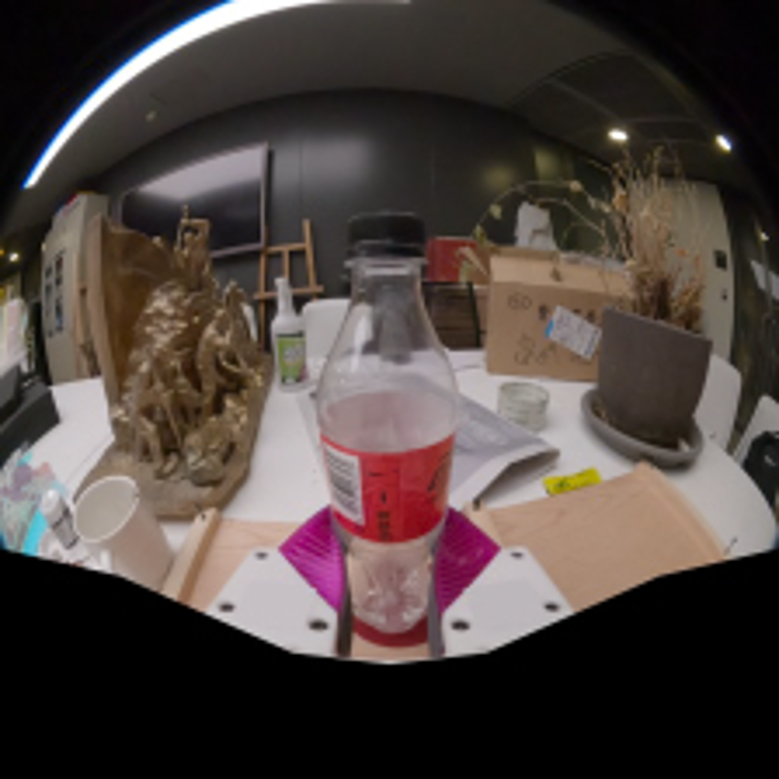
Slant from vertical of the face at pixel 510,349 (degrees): 0°
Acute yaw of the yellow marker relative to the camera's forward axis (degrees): 87°
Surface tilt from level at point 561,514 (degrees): 1°
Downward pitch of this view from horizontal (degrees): 22°
